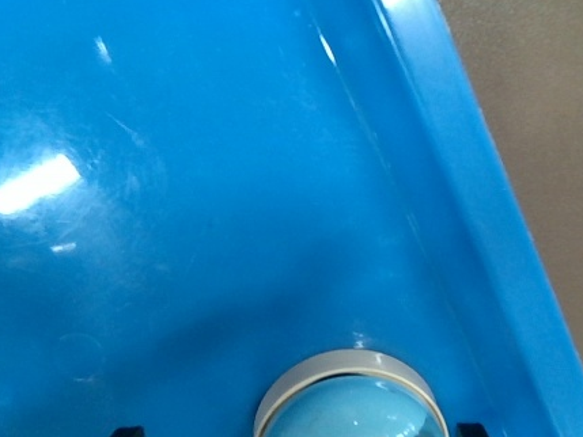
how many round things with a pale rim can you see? one, partly cut off
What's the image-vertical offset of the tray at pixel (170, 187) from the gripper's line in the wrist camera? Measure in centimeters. 7.7cm up
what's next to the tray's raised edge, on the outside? a plain brown surface
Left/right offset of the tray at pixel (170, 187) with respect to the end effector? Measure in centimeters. 3.8cm left
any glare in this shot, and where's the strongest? yes, bright reflection at the left
